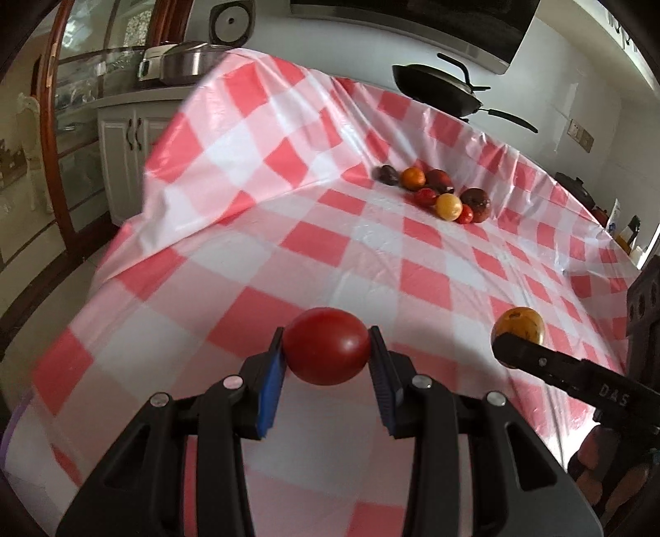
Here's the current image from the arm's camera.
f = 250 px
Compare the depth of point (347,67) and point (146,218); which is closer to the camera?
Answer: point (146,218)
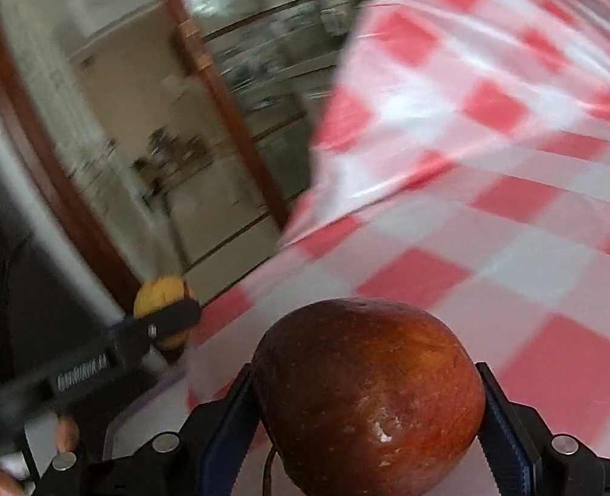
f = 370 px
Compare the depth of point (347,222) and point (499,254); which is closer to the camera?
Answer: point (499,254)
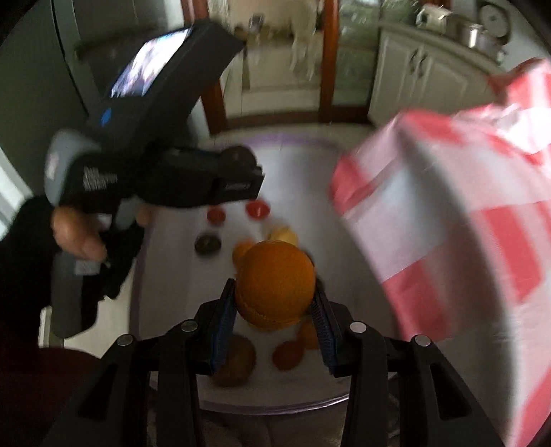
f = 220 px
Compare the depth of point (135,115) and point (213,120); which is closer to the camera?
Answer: point (135,115)
